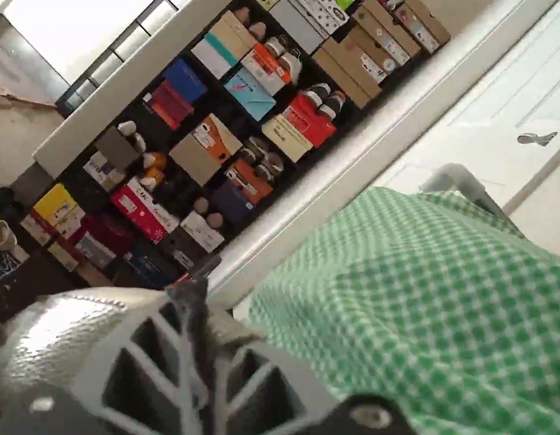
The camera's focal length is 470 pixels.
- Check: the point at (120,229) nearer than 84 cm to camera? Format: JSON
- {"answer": false}
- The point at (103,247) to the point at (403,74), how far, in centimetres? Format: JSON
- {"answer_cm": 144.0}
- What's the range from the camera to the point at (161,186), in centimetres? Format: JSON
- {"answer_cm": 187.8}
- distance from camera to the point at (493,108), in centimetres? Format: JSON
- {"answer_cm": 139.6}
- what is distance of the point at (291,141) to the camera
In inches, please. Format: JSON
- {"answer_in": 75.3}
